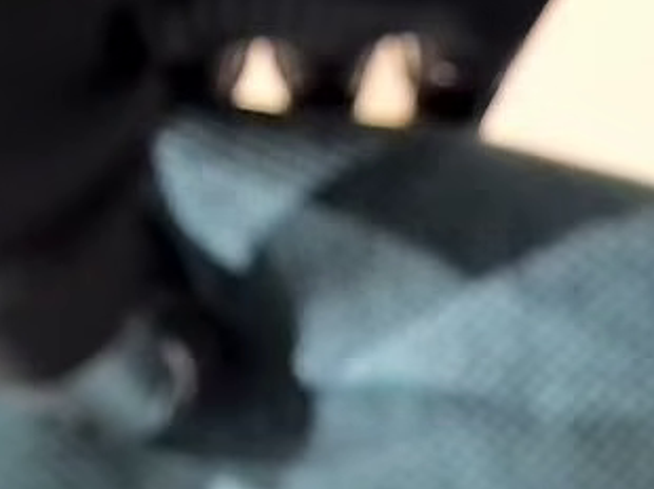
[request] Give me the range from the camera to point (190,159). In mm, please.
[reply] Approximately 90mm.
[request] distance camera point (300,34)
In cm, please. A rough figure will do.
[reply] Close to 7cm.
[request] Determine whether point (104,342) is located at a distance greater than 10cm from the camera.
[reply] No.
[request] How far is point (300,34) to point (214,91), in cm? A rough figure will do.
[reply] Around 3cm.
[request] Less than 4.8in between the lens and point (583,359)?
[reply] Yes.
